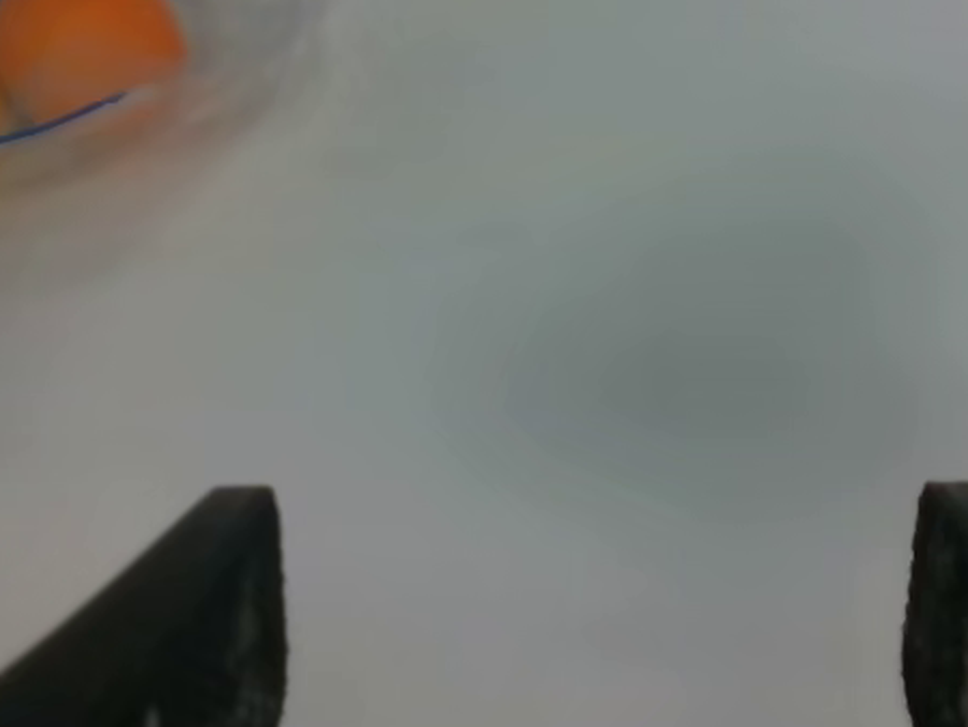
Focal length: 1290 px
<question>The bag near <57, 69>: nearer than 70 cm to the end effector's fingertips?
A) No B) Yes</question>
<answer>B</answer>
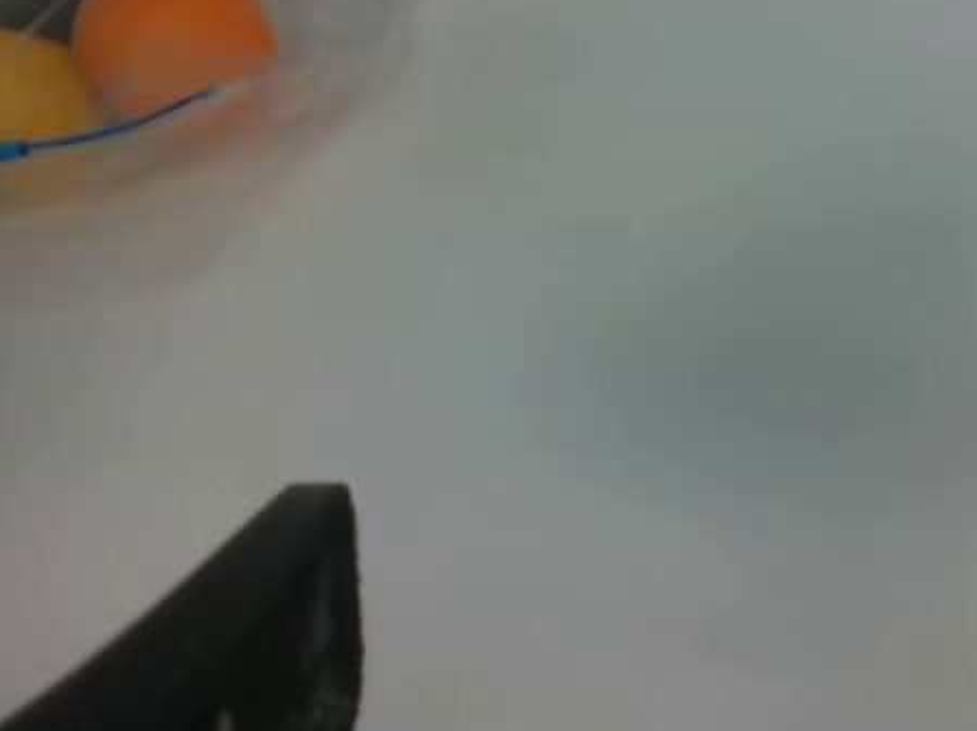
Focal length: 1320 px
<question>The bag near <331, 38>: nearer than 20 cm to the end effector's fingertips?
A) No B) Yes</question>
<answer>A</answer>
